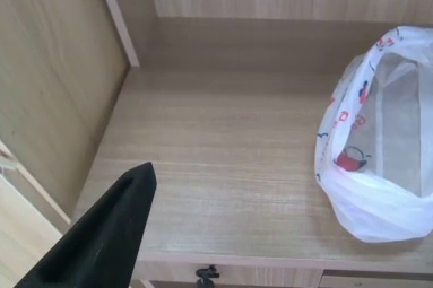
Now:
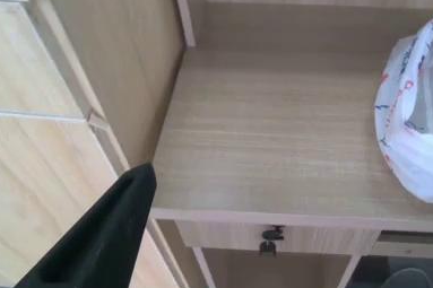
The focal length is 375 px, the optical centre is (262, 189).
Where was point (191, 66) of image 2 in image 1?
[133, 88]
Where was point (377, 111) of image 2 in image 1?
[318, 139]
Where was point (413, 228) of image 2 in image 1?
[352, 268]
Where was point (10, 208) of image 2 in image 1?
out of view
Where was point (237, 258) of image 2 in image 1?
hidden
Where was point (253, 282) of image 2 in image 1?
out of view
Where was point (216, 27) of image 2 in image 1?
[164, 45]
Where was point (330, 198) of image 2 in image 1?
[264, 236]
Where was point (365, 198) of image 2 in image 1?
[302, 235]
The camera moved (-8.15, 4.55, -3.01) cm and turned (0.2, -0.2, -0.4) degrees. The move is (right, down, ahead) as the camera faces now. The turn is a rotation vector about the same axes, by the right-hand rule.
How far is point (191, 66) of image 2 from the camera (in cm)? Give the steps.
Match in image 1: (133, 88)
Lens distortion: small
Without the rotation = (133, 88) rotated by (-0.2, 0.2, 0.4) degrees = (135, 89)
Parallax in x = 135 - 191 = -56 px
Pixels from centre = 135 - 262 = -127 px
Depth = (focal length × move right - pixels from centre × move ahead) / parallax = (375 × (-8.15) - (-127) × (-3.01)) / (-56) = (-3056.25 - 382.27) / (-56) = -3438.52 / (-56) = 61.4 cm
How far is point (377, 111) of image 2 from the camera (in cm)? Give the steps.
Match in image 1: (318, 139)
Lens distortion: small
Without the rotation = (318, 139) rotated by (-0.2, 0.2, 0.4) degrees = (320, 141)
Parallax in x = 320 - 377 = -57 px
Pixels from centre = 320 - 262 = 58 px
Depth = (focal length × move right - pixels from centre × move ahead) / parallax = (375 × (-8.15) - 58 × (-3.01)) / (-57) = (-3056.25 - (-174.58)) / (-57) = -2881.67 / (-57) = 50.6 cm
